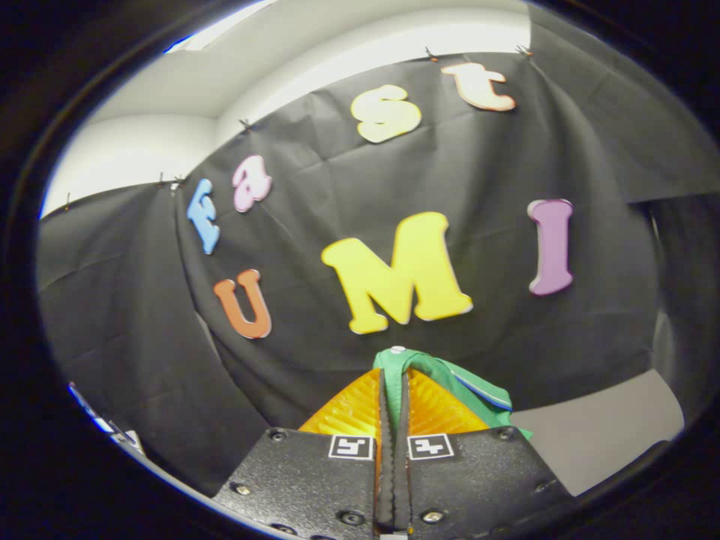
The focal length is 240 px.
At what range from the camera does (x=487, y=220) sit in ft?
1.719

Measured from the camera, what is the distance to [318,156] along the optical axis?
25.92 inches

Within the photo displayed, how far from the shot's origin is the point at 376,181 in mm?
608

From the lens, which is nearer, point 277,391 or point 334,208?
point 334,208

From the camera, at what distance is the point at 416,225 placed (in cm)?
59.2

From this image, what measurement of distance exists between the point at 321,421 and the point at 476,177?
0.619 meters

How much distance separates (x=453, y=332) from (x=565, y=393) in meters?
0.511

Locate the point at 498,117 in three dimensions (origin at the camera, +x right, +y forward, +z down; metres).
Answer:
(0.346, 0.437, -0.479)

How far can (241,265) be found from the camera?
85.1 centimetres

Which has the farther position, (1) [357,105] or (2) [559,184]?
(1) [357,105]

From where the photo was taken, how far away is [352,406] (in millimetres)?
99

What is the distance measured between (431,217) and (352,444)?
58.6 cm

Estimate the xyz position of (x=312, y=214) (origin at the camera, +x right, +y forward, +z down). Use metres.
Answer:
(-0.146, 0.699, -0.187)

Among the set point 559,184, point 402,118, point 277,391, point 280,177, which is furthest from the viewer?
point 277,391

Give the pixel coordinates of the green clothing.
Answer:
(480, 394)

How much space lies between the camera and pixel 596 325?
415 millimetres

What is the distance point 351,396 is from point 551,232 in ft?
2.019

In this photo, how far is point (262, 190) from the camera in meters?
0.751

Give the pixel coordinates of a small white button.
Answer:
(397, 349)
